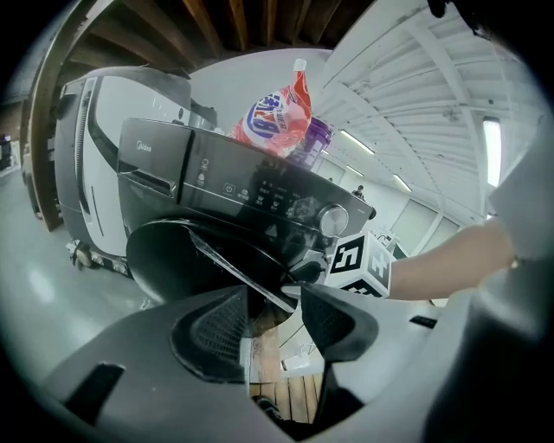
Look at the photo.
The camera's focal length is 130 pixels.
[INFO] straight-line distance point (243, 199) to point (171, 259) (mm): 186
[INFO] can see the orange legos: no
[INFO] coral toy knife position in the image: not in view
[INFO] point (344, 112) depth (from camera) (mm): 2197
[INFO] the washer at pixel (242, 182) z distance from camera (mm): 201
